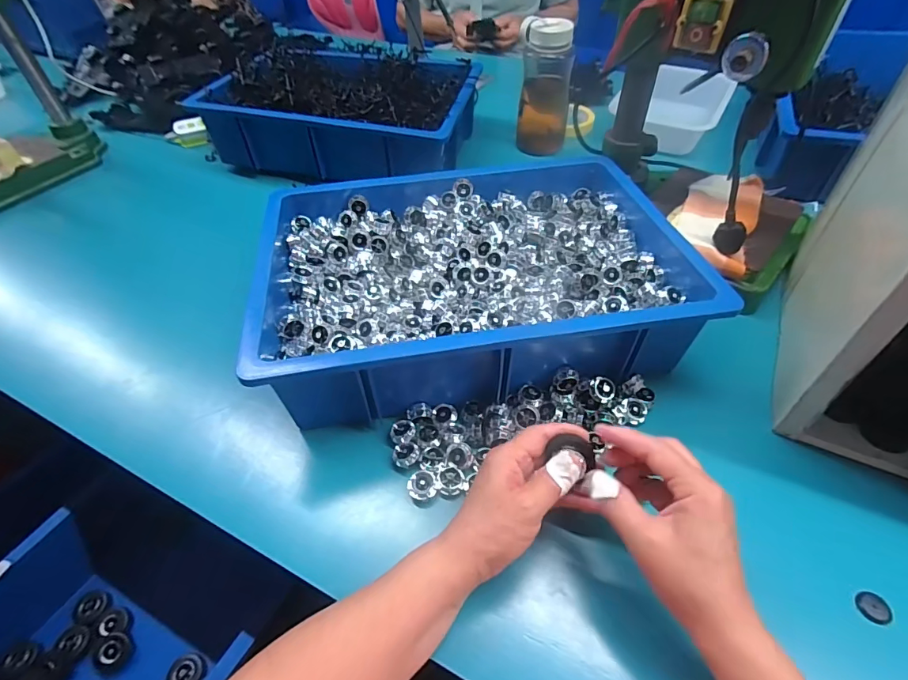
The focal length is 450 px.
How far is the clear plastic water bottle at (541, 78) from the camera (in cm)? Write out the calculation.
Edge pixels: (547, 16), (542, 156)
True size ≈ 24.1 cm
Apparent size = √((547 - 542)² + (156 - 16)²) = 140 px
Distance = focal length × true size / apparent size = 450 × 24.1 / 140 = 77.5 cm
